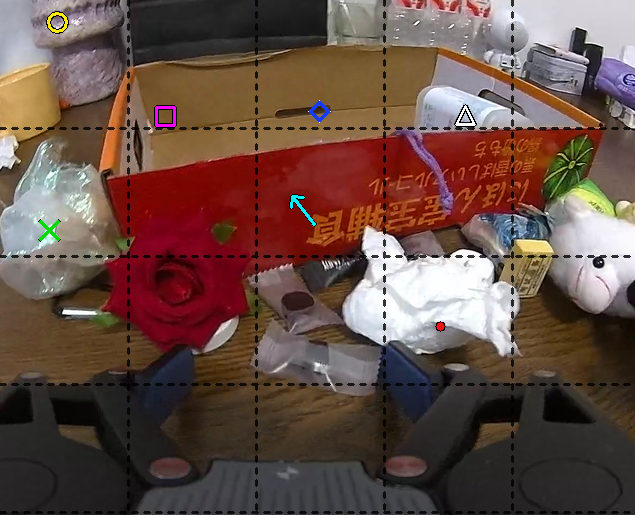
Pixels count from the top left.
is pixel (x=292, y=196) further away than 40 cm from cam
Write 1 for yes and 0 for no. 0
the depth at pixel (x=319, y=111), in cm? 39.4
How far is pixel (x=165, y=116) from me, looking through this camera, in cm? 34.5
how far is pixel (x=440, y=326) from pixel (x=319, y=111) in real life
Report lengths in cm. 30.0
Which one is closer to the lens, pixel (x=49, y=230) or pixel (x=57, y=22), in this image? pixel (x=49, y=230)
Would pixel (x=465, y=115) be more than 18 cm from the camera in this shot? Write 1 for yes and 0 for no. 1
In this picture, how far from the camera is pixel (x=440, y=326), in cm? 15.6
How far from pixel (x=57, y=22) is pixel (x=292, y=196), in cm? 44.7
